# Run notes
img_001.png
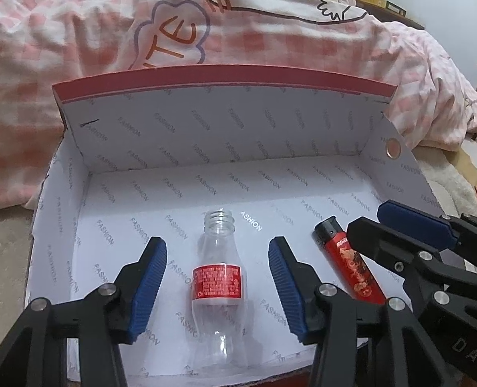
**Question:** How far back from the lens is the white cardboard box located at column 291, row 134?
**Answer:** 20.5 cm

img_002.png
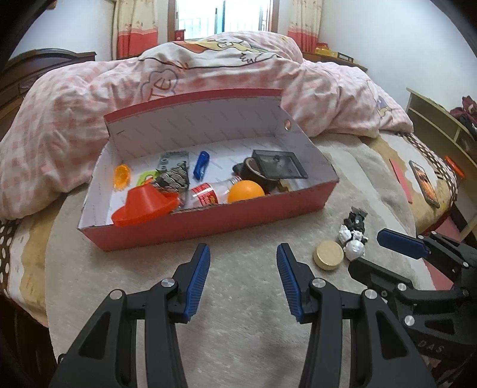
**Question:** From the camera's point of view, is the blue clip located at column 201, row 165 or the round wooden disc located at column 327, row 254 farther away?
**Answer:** the blue clip

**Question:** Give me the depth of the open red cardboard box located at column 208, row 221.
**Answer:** 16.4 cm

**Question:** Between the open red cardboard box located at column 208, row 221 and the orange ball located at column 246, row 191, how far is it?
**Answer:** 4.7 cm

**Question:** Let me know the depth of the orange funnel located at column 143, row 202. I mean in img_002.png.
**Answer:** 13.6 cm

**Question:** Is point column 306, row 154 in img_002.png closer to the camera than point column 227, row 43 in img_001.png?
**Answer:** nope

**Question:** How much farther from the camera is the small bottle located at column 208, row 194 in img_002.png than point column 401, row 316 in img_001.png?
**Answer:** 11.9 cm

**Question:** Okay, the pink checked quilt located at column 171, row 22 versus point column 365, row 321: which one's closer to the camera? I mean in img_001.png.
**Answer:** point column 365, row 321

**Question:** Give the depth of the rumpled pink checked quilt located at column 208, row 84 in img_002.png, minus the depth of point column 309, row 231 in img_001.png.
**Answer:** 7.1 cm

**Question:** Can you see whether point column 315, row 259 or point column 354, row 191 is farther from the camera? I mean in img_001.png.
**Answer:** point column 354, row 191

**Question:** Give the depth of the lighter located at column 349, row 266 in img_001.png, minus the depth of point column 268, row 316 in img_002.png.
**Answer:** 2.8 cm

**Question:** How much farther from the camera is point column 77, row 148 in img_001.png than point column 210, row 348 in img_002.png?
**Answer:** 5.0 cm

